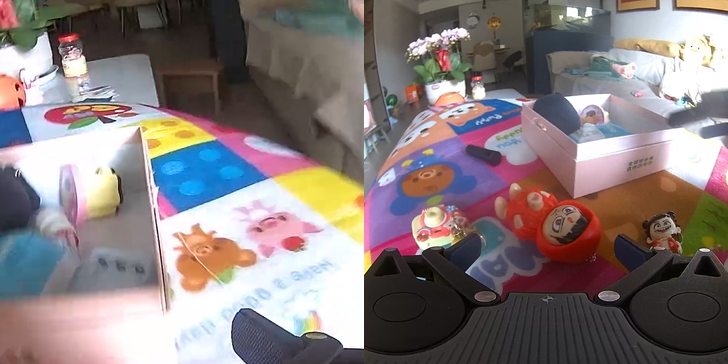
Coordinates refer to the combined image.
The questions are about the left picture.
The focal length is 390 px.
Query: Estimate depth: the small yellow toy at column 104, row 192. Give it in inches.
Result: Roughly 12.0 in from the viewpoint.
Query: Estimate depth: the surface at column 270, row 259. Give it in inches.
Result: Roughly 10.4 in from the viewpoint.
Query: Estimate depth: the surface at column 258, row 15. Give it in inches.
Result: Roughly 66.4 in from the viewpoint.
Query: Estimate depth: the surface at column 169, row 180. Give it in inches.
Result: Roughly 14.6 in from the viewpoint.
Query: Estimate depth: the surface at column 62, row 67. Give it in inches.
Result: Roughly 49.5 in from the viewpoint.
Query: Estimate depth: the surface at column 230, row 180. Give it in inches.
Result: Roughly 14.1 in from the viewpoint.
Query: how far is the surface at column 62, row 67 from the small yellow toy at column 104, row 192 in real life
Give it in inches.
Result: roughly 42.9 in
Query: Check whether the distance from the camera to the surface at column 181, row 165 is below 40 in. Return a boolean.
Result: True
